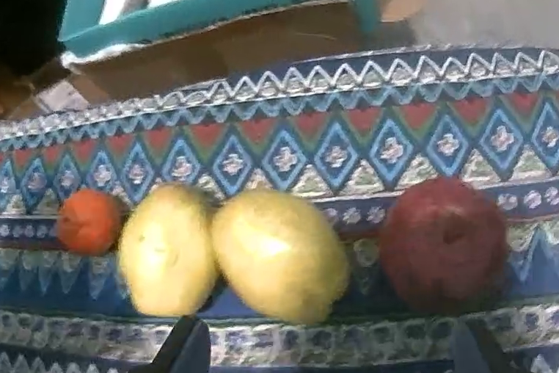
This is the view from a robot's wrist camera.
Q: If columns are counted from the image's left edge, is the yellow-green fruit at pixel (277, 252)'s column number minus the red apple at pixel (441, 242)'s positive or negative?
A: negative
Q: In a left-right flipped copy of this picture, which side would the red apple be on relative to the yellow-green fruit at pixel (277, 252), right or left?
A: left
